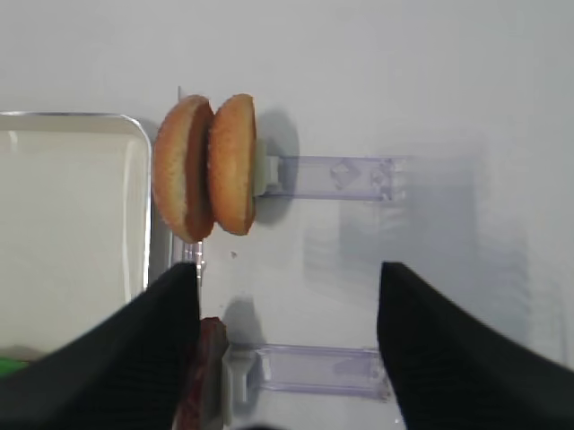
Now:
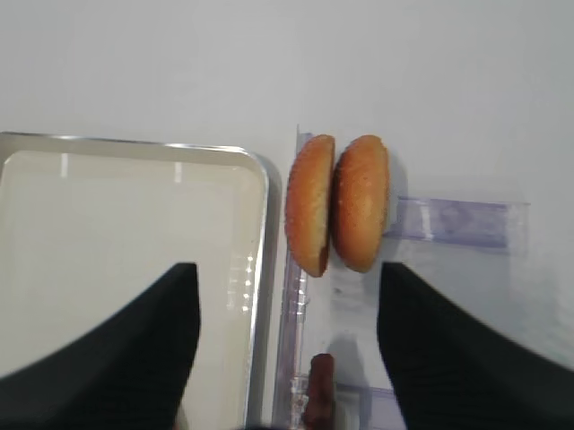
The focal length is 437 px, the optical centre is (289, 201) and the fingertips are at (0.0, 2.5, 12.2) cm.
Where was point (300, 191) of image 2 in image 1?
[160, 157]
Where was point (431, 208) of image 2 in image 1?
[321, 165]
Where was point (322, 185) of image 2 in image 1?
[179, 149]
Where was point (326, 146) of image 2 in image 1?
[188, 108]
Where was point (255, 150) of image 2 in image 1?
[140, 114]
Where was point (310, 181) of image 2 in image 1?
[168, 146]
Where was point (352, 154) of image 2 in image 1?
[220, 115]
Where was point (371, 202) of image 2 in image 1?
[235, 163]
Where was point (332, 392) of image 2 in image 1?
[210, 354]
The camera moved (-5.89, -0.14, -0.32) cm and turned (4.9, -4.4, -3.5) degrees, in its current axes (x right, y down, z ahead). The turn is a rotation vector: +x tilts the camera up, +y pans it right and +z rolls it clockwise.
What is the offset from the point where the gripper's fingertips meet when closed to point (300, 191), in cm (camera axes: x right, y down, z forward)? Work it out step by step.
Match in image 1: (160, 157)
Lens distortion: small
Without the rotation = (160, 157) rotated by (-4.9, 4.4, 3.5) degrees = (198, 188)
Parallax in x = 198 - 300 = -102 px
Pixels from centre = 198 - 289 = -91 px
Depth = (focal length * move right - pixels from centre * move ahead) / parallax = (437 * (-5.89) - (-91) * (-0.32)) / (-102) = (-2573.93 - 29.12) / (-102) = -2603.05 / (-102) = 25.5 cm
Right of the camera = (x - centre x) * depth / focal length = (300 - 289) * 25.5 / 437 = 0.6 cm
Down from the camera = (y - centre y) * depth / focal length = (191 - 201) * 25.5 / 437 = -0.6 cm
From the fingertips = (right, down, depth) - fingertips = (0.6, -0.6, 25.5) - (0.0, 2.5, 12.2) = (0.6, -3.1, 13.3) cm
Between the fingers? no
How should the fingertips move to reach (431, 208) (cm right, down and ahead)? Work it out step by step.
Match in image 1: (321, 165)
Lens distortion: small
Without the rotation = (321, 165) rotated by (-4.9, 4.4, 3.5) degrees = (356, 205)
Parallax in x = 356 - 431 = -75 px
Pixels from centre = 356 - 289 = 67 px
Depth = (focal length * move right - pixels from centre * move ahead) / parallax = (437 * (-5.89) - 67 * (-0.32)) / (-75) = (-2573.93 - (-21.44)) / (-75) = -2552.49 / (-75) = 34.0 cm
Right of the camera = (x - centre x) * depth / focal length = (431 - 289) * 34.0 / 437 = 11.0 cm
Down from the camera = (y - centre y) * depth / focal length = (208 - 201) * 34.0 / 437 = 0.5 cm
From the fingertips = (right, down, depth) - fingertips = (11.0, 0.5, 34.0) - (0.0, 2.5, 12.2) = (11.0, -2.0, 21.8) cm
Between the fingers? no
